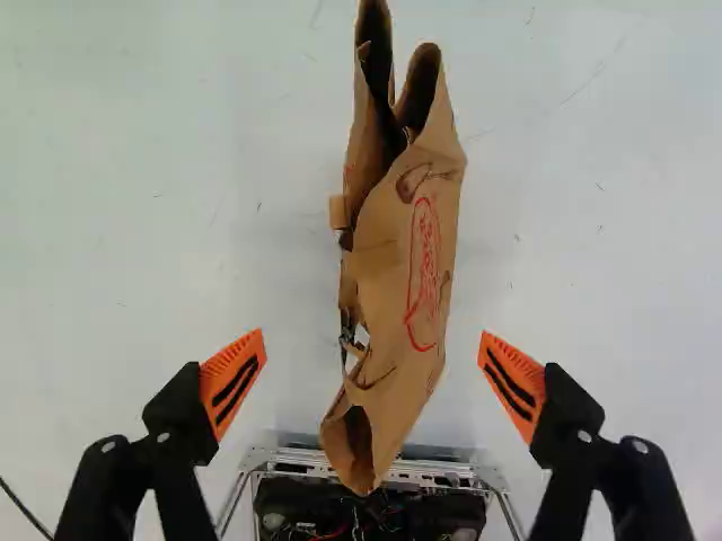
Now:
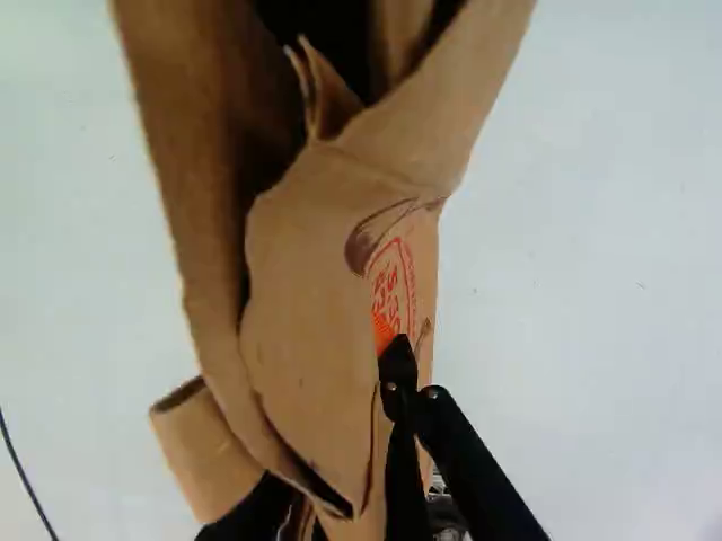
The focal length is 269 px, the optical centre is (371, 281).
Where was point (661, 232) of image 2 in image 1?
out of view
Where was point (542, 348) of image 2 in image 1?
[596, 316]
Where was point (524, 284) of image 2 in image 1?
[586, 229]
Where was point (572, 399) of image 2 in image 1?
[622, 377]
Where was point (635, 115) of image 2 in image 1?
out of view
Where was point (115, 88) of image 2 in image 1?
out of view
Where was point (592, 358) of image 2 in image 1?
[657, 329]
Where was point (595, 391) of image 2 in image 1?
[651, 368]
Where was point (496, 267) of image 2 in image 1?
[552, 204]
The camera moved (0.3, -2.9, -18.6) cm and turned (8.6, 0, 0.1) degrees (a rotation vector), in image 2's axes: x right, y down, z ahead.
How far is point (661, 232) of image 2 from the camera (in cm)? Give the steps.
Same point in image 1: out of view, so can't triangulate
Estimated depth ≈ 64.5 cm
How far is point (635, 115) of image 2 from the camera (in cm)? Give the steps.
Same point in image 1: out of view, so can't triangulate
Estimated depth ≈ 59.6 cm
